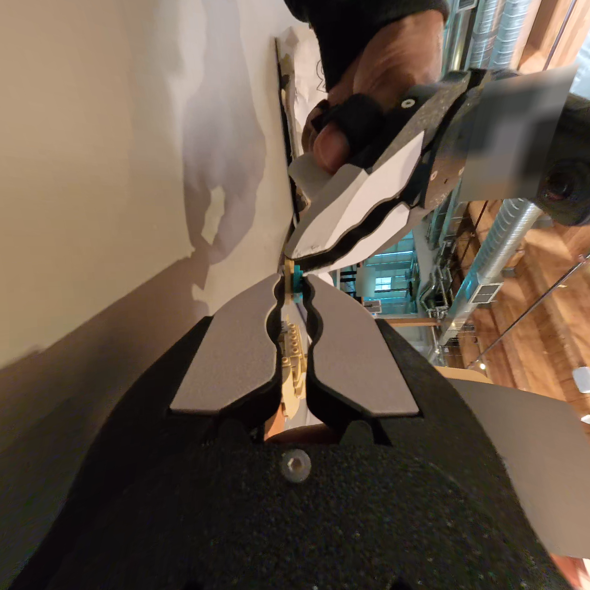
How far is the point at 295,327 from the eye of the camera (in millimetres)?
207

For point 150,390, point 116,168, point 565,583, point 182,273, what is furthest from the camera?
point 182,273

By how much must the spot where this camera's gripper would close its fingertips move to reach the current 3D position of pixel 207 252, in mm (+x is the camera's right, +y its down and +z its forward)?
(-59, -20, 24)

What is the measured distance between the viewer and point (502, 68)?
130.48 inches

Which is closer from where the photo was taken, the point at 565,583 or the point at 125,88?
the point at 565,583

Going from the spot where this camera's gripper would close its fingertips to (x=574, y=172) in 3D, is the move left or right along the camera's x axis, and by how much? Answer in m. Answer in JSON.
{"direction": "right", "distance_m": 0.137}

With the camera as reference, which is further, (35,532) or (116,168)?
(116,168)

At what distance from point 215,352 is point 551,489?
755 millimetres

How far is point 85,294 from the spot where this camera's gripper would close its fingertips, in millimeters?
95

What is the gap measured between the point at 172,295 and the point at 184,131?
10.2 centimetres

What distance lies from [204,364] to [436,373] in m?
0.070

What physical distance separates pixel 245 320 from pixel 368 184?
90 millimetres

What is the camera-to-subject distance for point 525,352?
3894 millimetres

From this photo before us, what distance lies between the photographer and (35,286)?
0.266 feet

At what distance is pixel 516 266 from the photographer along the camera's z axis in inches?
177.17

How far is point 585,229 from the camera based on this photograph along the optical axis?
9.740 feet

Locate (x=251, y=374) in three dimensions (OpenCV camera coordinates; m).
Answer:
(-0.013, 0.023, 0.073)

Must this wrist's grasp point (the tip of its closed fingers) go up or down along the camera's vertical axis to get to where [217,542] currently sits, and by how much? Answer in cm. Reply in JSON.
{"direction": "down", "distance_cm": 5.0}

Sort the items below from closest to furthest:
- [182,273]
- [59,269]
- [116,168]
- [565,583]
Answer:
[565,583], [59,269], [116,168], [182,273]

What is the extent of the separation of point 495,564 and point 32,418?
12.1cm

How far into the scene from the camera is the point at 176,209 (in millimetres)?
143

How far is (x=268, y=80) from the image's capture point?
0.302 m

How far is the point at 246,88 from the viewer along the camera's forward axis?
24.1cm

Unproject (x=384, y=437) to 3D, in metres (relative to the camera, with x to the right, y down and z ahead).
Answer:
(0.021, 0.034, 0.059)

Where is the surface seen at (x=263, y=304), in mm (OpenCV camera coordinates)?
(-13, 4, 102)

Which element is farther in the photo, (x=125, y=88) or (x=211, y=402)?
(x=125, y=88)

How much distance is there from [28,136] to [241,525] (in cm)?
12.7
